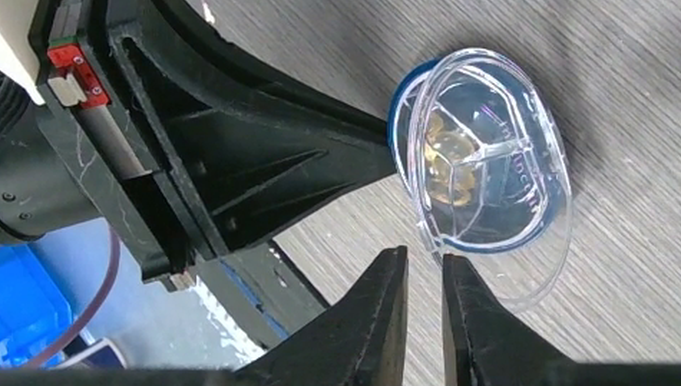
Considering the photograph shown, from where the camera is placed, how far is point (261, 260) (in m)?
0.401

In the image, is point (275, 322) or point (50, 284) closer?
point (275, 322)

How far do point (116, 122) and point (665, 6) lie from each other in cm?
16.1

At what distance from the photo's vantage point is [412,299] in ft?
0.998

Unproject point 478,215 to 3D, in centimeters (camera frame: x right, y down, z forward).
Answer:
(5.2, 0.9, 23.0)

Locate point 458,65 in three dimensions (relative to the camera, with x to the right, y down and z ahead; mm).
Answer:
(41, -45, 213)

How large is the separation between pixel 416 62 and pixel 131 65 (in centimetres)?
10.5

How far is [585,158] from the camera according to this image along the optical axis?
7.91 inches

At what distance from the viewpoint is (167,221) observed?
223 millimetres

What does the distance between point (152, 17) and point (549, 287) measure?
0.169 metres

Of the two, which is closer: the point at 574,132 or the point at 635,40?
the point at 635,40

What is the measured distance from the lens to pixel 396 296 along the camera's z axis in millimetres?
123

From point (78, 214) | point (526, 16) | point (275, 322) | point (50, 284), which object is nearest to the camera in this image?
point (526, 16)

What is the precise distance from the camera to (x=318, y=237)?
34.3 cm

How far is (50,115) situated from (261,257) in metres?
0.229

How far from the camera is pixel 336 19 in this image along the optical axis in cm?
26.3

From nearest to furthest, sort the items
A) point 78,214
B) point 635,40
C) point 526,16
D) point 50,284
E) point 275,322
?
point 635,40 < point 526,16 < point 78,214 < point 275,322 < point 50,284

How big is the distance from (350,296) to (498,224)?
12.8 centimetres

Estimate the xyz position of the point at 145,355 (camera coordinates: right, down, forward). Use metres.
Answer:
(-0.196, 0.166, 0.667)

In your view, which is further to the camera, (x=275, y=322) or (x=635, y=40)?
(x=275, y=322)

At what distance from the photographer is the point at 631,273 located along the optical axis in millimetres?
205

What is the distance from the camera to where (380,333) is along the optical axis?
10.1 cm

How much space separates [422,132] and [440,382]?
0.495ft
